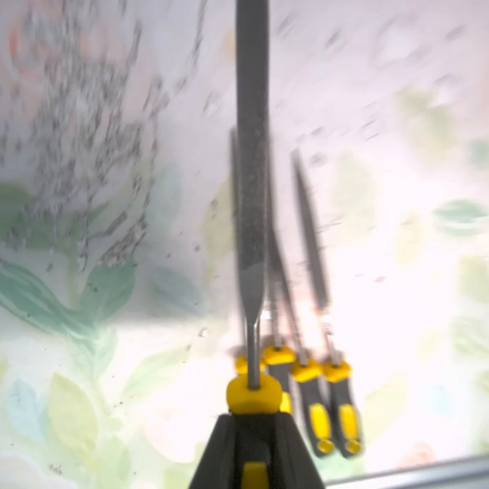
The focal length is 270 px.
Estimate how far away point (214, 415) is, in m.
0.165
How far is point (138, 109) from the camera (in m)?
0.125
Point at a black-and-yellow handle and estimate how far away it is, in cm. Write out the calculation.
Position in the image: (345, 416)
Edges: (336, 366), (351, 456)
Apparent size = √((351 - 336)² + (456 - 366)²) = 91 px
Real size ≈ 5.5 cm
Depth = focal length · real size / apparent size = 270 · 5.5 / 91 = 16.3 cm
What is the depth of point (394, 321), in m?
0.169
